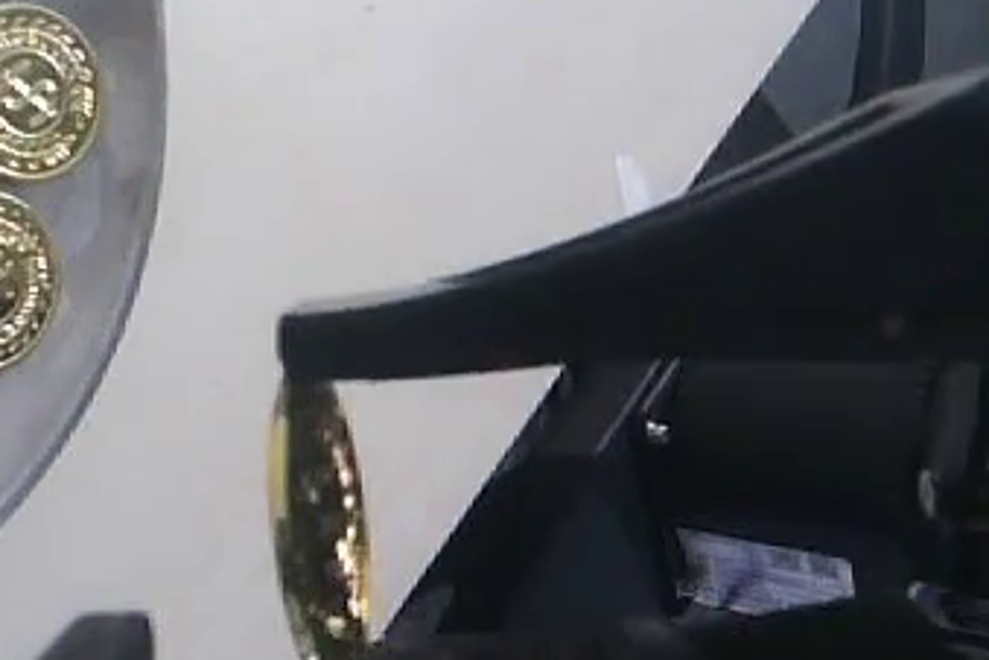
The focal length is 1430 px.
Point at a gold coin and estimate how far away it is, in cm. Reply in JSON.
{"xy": [24, 86], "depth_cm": 28.3}
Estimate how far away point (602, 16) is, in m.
0.496
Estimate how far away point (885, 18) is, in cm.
107.0
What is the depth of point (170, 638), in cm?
33.8
